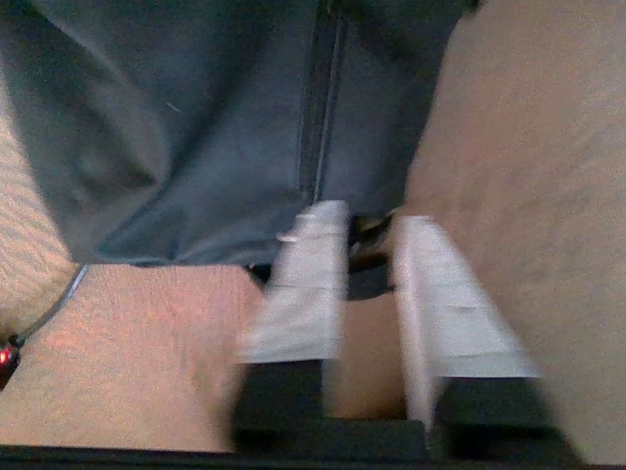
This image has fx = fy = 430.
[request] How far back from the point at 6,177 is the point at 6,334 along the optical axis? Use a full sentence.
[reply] The distance from the camera to the point at 6,334 minus the distance to the point at 6,177 comes out to 9.6 centimeters.
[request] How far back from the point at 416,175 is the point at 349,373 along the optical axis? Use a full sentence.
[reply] The distance from the camera to the point at 349,373 minus the distance to the point at 416,175 comes out to 14.2 centimeters.
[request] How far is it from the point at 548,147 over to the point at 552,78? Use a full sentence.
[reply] Between the point at 548,147 and the point at 552,78, the distance is 8.0 centimeters.
